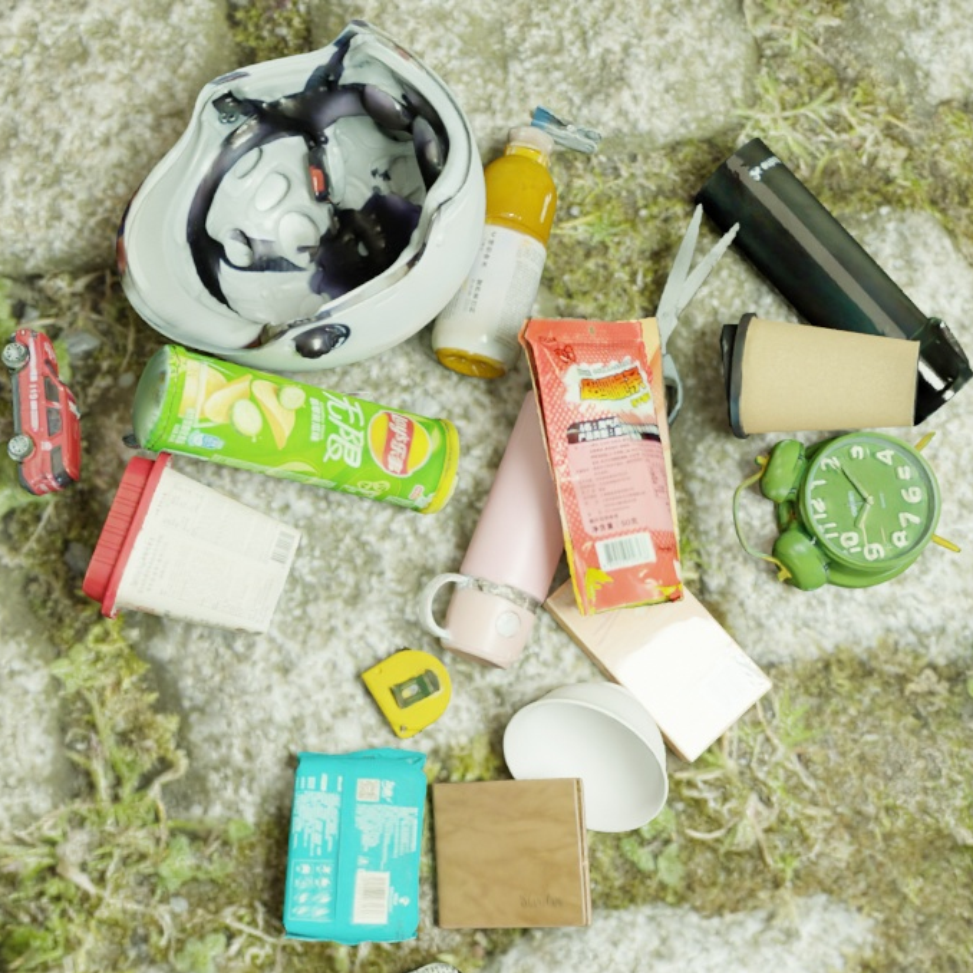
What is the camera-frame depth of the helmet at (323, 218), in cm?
93.4
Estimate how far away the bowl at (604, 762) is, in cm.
91.8
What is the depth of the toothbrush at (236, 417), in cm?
97.6
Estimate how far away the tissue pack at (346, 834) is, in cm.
90.9
